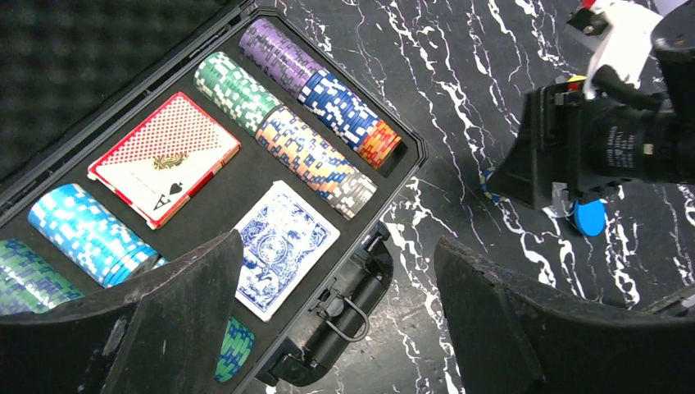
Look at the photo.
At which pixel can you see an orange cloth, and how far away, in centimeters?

I don't see any orange cloth in this image.

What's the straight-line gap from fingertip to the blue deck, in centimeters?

About 13.5 cm

